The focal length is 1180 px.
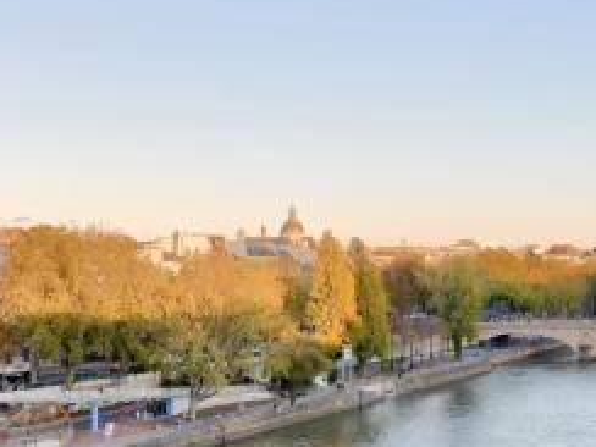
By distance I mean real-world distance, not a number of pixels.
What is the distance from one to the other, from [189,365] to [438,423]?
9.75 m

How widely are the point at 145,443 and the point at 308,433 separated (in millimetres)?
6664

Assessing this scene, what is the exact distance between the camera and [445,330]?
66161mm

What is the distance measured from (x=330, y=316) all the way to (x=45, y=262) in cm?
1203

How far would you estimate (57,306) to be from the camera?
4933cm

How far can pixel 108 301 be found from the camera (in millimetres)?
49618

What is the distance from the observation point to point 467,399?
4969cm

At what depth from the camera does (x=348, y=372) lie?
56.1 metres

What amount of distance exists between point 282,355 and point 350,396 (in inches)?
130

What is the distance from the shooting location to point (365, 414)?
153 feet

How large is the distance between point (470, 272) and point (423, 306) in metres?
3.48

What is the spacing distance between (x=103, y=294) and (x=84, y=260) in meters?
2.05

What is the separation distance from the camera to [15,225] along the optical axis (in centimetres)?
6825

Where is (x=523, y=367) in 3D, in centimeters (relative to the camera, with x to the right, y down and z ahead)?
(1231, 790, 6374)

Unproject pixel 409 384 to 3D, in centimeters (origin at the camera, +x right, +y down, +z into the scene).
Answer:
(499, 729, 5327)

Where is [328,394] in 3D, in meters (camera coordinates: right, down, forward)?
(1.24, 6.90, 47.93)

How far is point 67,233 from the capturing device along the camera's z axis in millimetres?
54308

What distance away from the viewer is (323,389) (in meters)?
49.6
